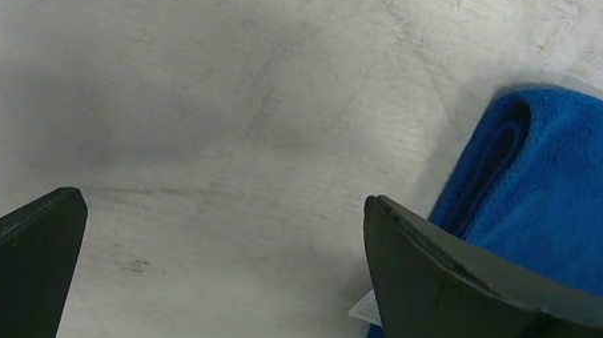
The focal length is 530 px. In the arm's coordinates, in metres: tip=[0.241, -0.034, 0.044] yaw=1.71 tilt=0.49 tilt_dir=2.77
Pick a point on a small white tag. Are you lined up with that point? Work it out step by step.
Small white tag: pixel (365, 312)
Spot straight below the gripper: (201, 154)
Offset right in the image ≈ 0.072 m
Offset up in the image ≈ -0.091 m
Image right, in the arm's axes = (cos(yaw), sin(yaw)) = (cos(1.71), sin(1.71)) = (-0.139, 0.990)
Image up, in the arm's axes = (-sin(yaw), cos(yaw)) = (-0.990, -0.139)
Move = offset right * image right + offset up * image up = 0.072 * (-0.139, 0.990) + (-0.091) * (-0.990, -0.139) = (0.080, 0.084) m
Goal = tip + move = (0.241, -0.034) + (0.080, 0.084) = (0.321, 0.050) m
Length of the move = sqrt(0.080^2 + 0.084^2) = 0.116 m
Lined up (within 0.02 m)? 0.116 >= 0.02, so no
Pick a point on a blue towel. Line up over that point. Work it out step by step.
Blue towel: pixel (557, 186)
Spot straight below the gripper: (201, 154)
Offset right in the image ≈ 0.144 m
Offset up in the image ≈ -0.027 m
Image right, in the arm's axes = (cos(yaw), sin(yaw)) = (cos(1.71), sin(1.71)) = (-0.139, 0.990)
Image up, in the arm's axes = (-sin(yaw), cos(yaw)) = (-0.990, -0.139)
Move = offset right * image right + offset up * image up = 0.144 * (-0.139, 0.990) + (-0.027) * (-0.990, -0.139) = (0.007, 0.146) m
Goal = tip + move = (0.241, -0.034) + (0.007, 0.146) = (0.248, 0.112) m
Length of the move = sqrt(0.007^2 + 0.146^2) = 0.146 m
Lined up to begin with (within 0.02 m)? 0.146 >= 0.02, so no
